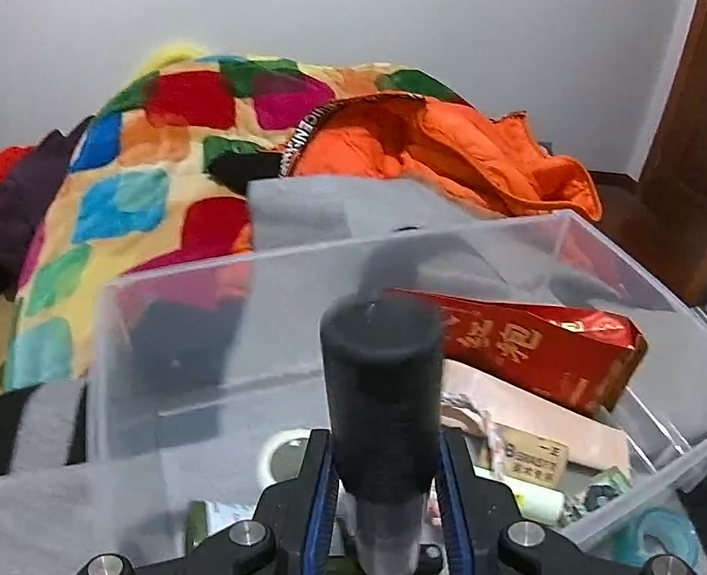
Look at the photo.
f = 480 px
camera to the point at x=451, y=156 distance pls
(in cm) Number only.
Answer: 47.9
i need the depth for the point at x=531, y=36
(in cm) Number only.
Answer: 165.4
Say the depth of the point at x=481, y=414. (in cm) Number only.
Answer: 19.9
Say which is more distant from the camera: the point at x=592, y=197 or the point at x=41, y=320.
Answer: point at x=592, y=197
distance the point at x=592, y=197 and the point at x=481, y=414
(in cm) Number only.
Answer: 44.6
